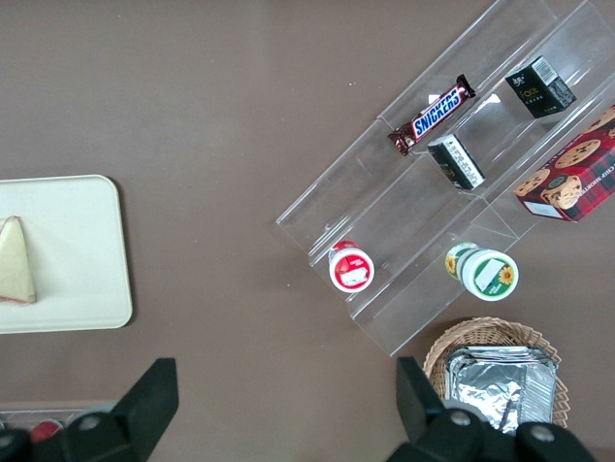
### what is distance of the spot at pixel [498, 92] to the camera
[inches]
I'd estimate 23 in.

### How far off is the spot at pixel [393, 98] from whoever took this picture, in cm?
It's about 59 cm away.

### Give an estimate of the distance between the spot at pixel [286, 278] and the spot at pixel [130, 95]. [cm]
Best guess: 38 cm.

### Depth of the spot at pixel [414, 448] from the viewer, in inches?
3 in from the camera.

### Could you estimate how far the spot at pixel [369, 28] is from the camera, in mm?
About 575 mm from the camera.

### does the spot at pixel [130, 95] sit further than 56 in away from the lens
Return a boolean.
False

